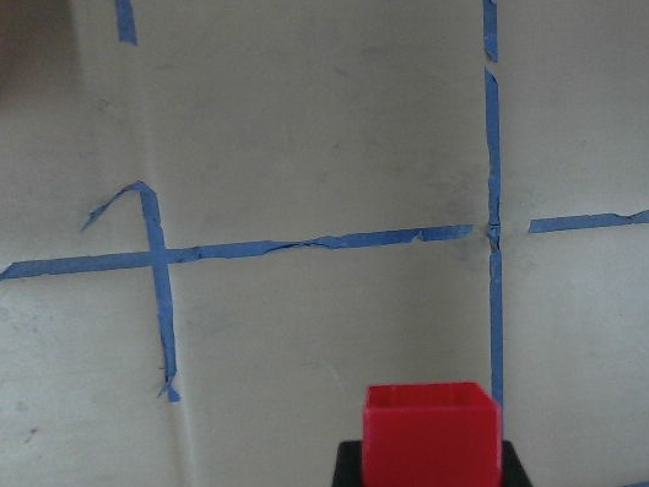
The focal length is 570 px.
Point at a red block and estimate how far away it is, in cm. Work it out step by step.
Location: (431, 447)
Opposite edges: (362, 473), (501, 473)
Size in pixels = 501 - 362 = 139 px
Actual size ~ 3.3 cm
Depth = focal length * actual size / size in pixels = 570 * 3.3 / 139 = 13.5 cm
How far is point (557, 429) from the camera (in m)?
0.469
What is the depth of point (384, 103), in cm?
39.0
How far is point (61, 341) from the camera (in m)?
0.373
